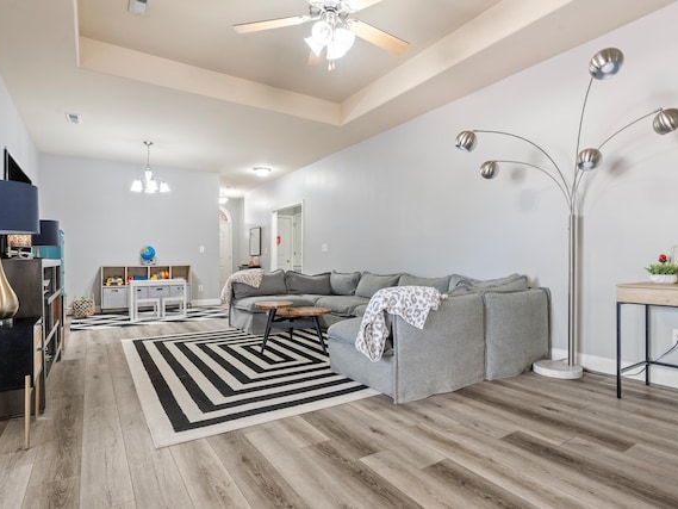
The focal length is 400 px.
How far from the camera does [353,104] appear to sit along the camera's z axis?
193 inches

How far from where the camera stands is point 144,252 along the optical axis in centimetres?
736

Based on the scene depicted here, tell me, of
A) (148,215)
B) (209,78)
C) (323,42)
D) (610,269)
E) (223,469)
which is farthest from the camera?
(148,215)

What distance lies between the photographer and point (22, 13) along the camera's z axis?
279 centimetres

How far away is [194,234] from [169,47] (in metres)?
4.60

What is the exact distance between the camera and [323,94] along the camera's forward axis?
4.85 meters

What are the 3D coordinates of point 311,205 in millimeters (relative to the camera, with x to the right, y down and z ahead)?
(-493, -892, 7295)

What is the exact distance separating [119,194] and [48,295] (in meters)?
4.54

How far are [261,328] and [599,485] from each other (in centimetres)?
377

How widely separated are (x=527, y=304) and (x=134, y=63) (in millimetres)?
4167

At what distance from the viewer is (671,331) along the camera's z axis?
9.07 ft

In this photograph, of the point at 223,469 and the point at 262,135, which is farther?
the point at 262,135

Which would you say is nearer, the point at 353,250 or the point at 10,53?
the point at 10,53

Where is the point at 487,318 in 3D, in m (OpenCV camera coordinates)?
(1.13, 0.49, 2.98)

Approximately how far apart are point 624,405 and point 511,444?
3.44 ft

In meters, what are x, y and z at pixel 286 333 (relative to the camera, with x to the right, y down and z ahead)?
(-0.63, 0.96, 4.87)

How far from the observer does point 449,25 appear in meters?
3.39

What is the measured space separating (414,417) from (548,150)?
2.61 metres

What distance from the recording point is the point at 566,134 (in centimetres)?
334

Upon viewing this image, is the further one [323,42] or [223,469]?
[323,42]

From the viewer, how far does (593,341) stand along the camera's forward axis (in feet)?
10.4

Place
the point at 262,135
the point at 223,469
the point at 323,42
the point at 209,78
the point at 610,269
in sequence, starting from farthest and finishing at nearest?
the point at 262,135
the point at 209,78
the point at 610,269
the point at 323,42
the point at 223,469

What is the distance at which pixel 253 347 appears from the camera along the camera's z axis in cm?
414
